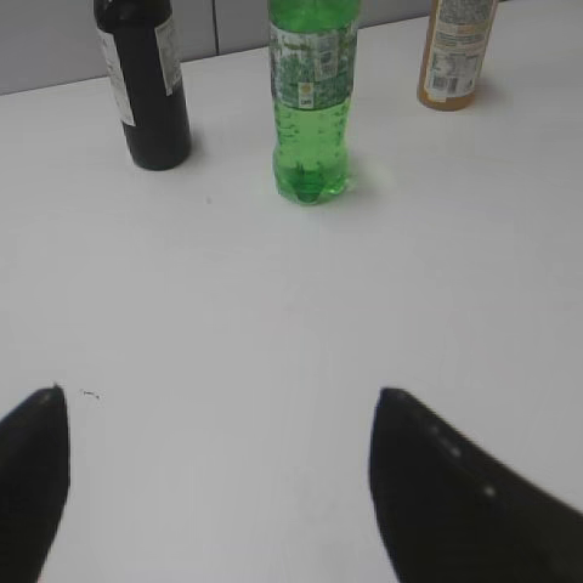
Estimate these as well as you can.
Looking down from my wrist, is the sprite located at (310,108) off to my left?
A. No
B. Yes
A.

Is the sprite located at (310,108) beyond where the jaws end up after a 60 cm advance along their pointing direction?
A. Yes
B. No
B.

